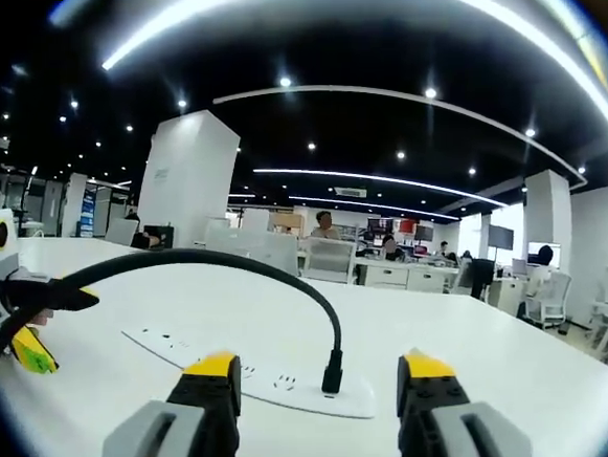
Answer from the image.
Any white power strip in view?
yes
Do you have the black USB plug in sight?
yes
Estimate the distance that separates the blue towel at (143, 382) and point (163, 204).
I don't see a blue towel.
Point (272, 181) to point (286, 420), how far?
About 5.14m apart.
